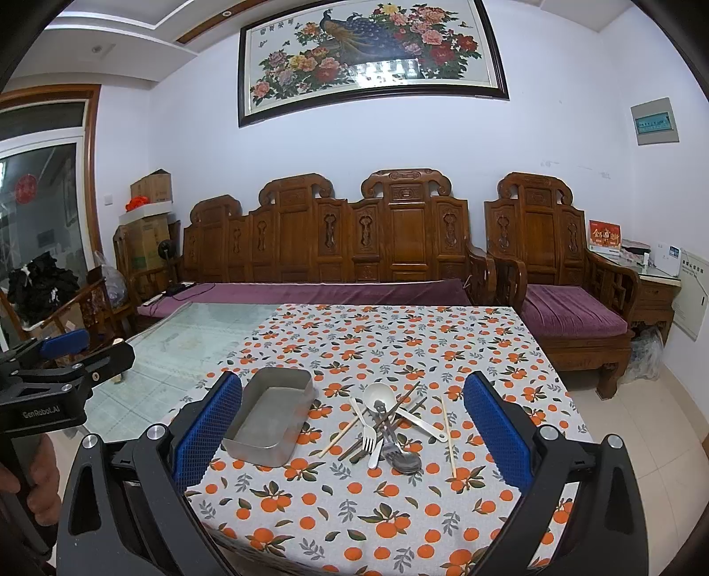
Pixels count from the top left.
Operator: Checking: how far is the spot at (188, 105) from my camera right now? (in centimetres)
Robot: 157.9 cm
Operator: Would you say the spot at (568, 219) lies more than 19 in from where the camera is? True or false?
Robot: True
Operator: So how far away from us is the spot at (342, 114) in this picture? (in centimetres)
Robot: 141.8 cm
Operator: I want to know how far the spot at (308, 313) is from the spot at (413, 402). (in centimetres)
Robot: 53.9 cm
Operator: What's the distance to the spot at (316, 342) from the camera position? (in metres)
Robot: 0.746 m
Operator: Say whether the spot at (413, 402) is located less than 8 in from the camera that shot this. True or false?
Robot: False
